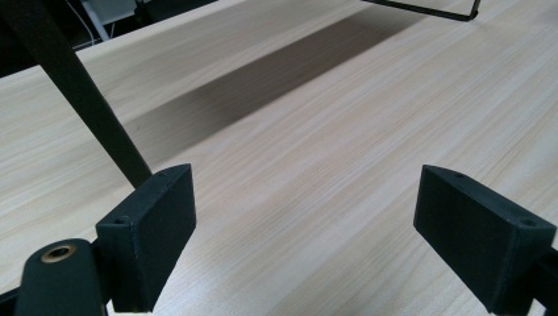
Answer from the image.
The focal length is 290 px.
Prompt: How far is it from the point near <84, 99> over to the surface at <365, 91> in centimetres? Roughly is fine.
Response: 31

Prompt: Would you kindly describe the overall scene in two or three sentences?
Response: Two black gripper jaws are held apart above a light wood-grain surface. A slanted black bar stands at the left, part of a thin black frame is visible at the top right, and a broad shadow crosses the surface. The area beyond the surface at the top left is dark.

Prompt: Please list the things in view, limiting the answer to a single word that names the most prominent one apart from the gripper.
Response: Tabletop

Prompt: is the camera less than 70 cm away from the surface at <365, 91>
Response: Yes

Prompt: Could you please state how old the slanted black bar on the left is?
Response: The age of the black bar cannot be determined from the photograph.

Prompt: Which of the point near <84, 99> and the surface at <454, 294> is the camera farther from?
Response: surface at <454, 294>

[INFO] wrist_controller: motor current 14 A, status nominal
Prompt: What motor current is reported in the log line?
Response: It is 14 A.

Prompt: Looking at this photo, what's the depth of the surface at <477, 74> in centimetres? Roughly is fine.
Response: 37

